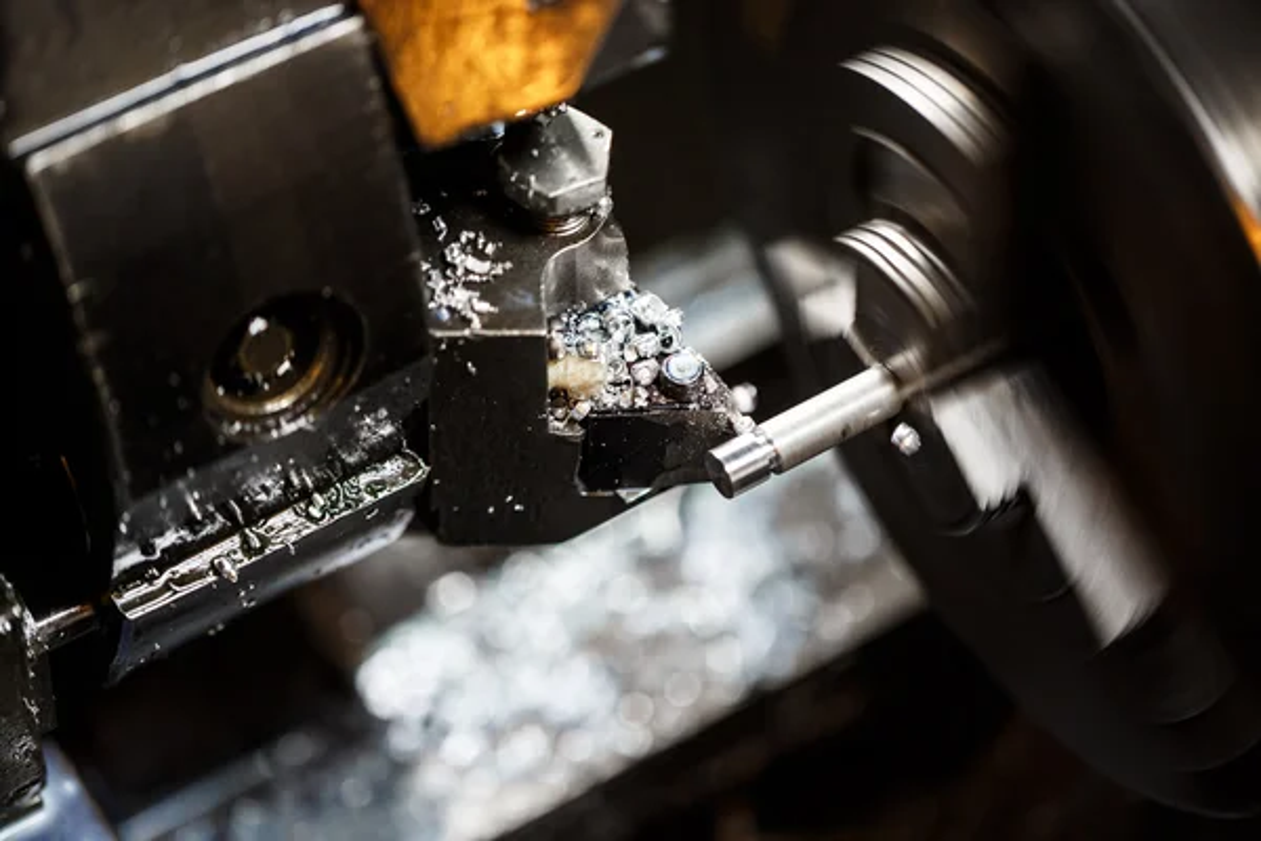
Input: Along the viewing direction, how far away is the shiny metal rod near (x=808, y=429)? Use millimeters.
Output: Approximately 437mm
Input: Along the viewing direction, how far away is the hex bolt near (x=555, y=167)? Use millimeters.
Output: Approximately 407mm
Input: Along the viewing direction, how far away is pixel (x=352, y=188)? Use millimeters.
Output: Approximately 360mm
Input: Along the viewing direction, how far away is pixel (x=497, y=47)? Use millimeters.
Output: Approximately 368mm
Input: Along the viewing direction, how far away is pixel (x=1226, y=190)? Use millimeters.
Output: Approximately 384mm
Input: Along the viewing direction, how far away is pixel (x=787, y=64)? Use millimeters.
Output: Approximately 501mm
